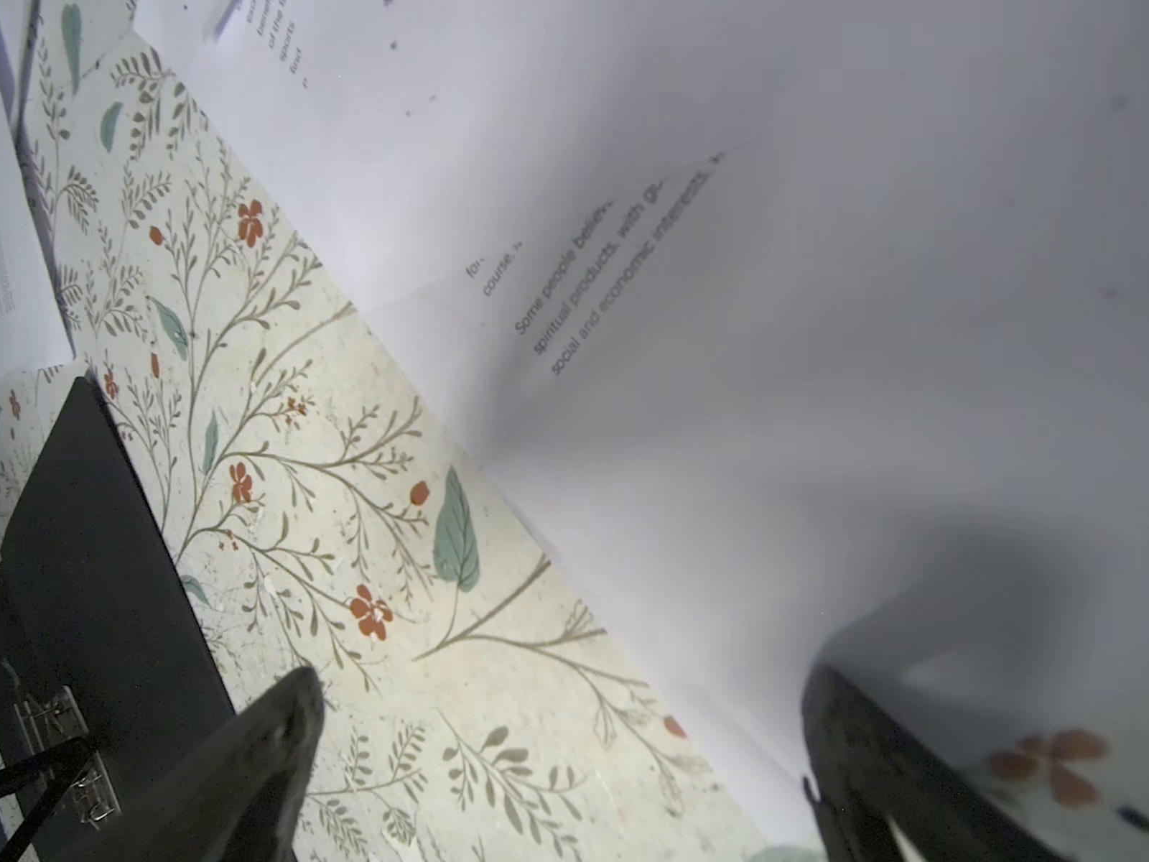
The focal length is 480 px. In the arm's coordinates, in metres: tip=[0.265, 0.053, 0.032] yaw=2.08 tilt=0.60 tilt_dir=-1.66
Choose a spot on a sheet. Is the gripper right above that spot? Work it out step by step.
Sheet: at (864, 402)
Where the gripper would land: (611, 632)
Error right in the image ≈ 0.049 m
Error up in the image ≈ 0.054 m
Image right, in the arm's axes = (cos(yaw), sin(yaw)) = (cos(2.08), sin(2.08)) = (-0.487, 0.873)
Image up, in the arm's axes = (-sin(yaw), cos(yaw)) = (-0.873, -0.487)
Move = error right · image right + error up · image up = 0.049 · (-0.487, 0.873) + 0.054 · (-0.873, -0.487) = (-0.071, 0.016) m
Goal = tip + move = (0.265, 0.053) + (-0.071, 0.016) = (0.194, 0.069) m
Length of the move = √((-0.071)² + 0.016²) = 0.073 m
Lined up (within 0.02 m)? 0.073 ≥ 0.02, so no
